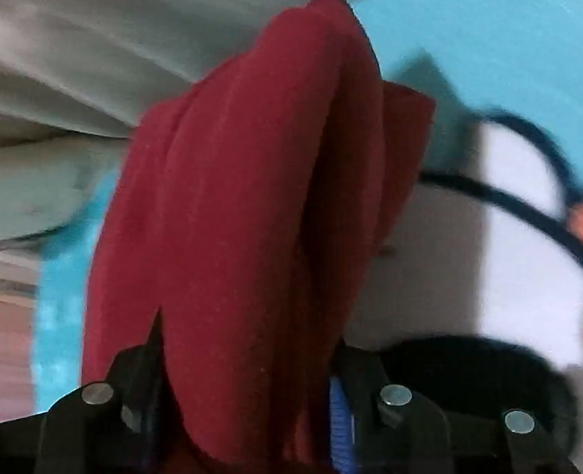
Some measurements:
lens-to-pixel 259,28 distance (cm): 31.5
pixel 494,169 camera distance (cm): 15.0
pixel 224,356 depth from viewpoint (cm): 8.3
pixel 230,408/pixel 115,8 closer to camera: pixel 230,408
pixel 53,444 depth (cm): 6.1
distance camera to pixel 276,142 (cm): 8.9
